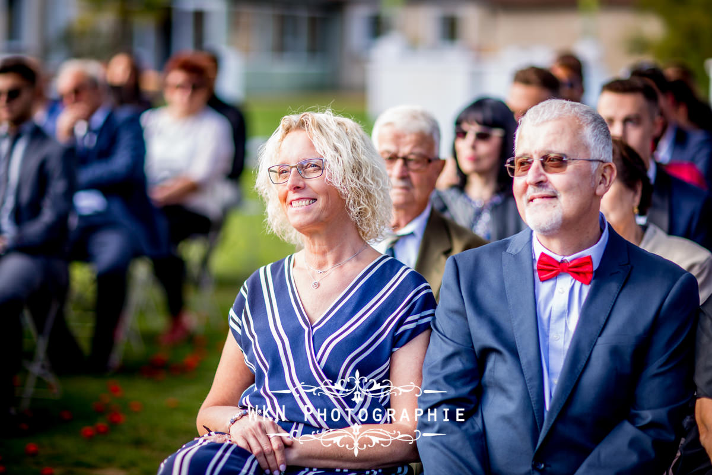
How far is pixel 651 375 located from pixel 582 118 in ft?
2.91

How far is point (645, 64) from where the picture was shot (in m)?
16.4

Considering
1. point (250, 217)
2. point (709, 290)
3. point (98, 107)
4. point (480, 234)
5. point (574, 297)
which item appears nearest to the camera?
point (574, 297)

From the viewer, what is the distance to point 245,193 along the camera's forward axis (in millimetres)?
27750

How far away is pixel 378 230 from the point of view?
6281 millimetres

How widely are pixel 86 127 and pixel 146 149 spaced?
2.44 feet

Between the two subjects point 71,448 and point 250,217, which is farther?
point 250,217

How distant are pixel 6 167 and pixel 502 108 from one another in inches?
142

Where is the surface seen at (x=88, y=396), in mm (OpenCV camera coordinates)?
(-1841, 1095, 11547)

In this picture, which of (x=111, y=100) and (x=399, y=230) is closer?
(x=399, y=230)

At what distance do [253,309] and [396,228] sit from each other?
6.68 ft

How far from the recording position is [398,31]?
5412 centimetres

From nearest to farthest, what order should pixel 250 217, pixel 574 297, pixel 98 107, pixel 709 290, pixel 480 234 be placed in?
pixel 574 297, pixel 709 290, pixel 480 234, pixel 98 107, pixel 250 217

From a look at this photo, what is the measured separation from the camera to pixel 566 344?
17.3ft

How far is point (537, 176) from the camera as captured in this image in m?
5.42

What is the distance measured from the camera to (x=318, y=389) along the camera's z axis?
5.61 metres

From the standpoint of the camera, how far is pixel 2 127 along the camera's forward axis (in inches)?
464

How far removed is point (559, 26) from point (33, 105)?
2715 inches

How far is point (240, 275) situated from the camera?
1966 centimetres

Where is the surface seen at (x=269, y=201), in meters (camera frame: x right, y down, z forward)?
(-0.33, -0.14, 6.40)

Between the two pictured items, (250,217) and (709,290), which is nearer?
(709,290)

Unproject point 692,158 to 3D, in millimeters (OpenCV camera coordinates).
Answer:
(2617, -612, 13086)

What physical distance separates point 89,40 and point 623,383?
5039 centimetres
